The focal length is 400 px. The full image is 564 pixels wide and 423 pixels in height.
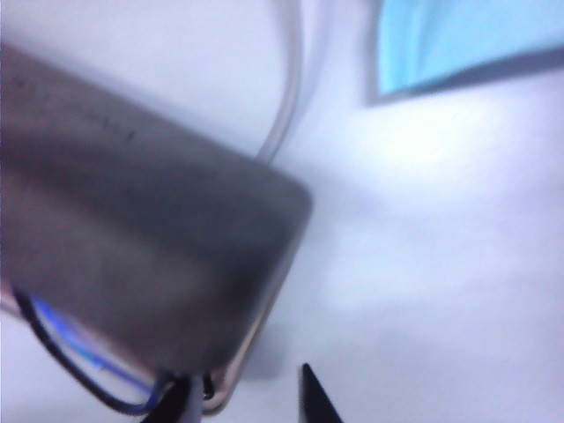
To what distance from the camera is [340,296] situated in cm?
13.6

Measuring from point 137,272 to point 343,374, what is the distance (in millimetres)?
106

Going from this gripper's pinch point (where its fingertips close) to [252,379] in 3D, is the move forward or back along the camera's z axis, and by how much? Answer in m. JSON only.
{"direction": "forward", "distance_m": 0.047}

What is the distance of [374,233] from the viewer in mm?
132

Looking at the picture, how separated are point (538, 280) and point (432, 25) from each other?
86mm

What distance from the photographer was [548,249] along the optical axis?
0.416 ft

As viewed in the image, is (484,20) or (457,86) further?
(457,86)

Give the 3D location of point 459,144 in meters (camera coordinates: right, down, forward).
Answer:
(0.054, -0.021, 0.126)

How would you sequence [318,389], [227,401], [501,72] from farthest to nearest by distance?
[227,401] > [501,72] > [318,389]

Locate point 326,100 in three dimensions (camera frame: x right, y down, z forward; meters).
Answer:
(0.013, -0.036, 0.130)

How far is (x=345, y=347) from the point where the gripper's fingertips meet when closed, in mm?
52

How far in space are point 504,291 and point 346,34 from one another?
9.6cm

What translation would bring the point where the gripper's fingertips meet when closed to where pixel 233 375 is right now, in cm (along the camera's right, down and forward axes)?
(-1.0, 2.0, 4.3)

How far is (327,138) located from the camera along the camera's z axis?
131 millimetres

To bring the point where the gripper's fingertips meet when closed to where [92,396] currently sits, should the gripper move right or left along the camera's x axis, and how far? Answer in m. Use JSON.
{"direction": "left", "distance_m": 0.064}

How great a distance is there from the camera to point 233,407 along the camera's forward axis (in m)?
0.145

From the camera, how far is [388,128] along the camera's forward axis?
0.421 feet

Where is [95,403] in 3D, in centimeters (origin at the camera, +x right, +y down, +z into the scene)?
(-7.2, 7.3, 15.2)

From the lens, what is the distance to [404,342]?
0.443ft

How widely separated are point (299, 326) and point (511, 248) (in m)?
0.074

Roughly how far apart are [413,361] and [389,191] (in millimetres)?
58

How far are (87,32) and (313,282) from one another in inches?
4.54

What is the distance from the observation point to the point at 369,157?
0.130 meters

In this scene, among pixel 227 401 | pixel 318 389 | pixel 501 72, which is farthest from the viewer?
pixel 227 401

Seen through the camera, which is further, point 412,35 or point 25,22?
point 25,22

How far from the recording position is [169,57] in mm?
135
